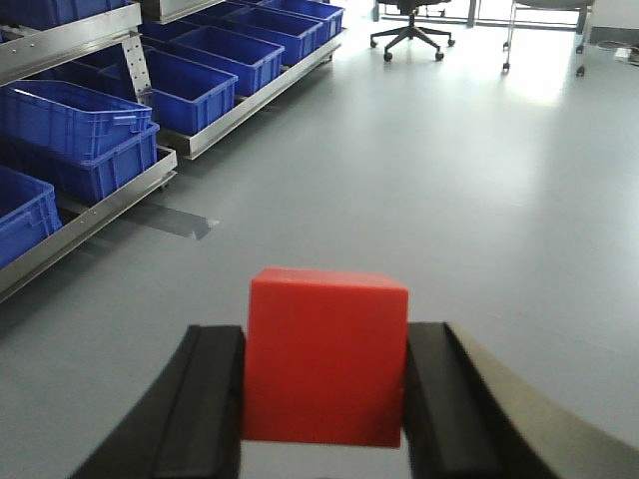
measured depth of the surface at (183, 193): 2.10 meters
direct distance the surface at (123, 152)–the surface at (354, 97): 1.63 meters
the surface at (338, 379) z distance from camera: 0.10 meters
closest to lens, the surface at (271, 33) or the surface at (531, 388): the surface at (531, 388)
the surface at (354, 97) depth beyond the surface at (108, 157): 1.35 meters
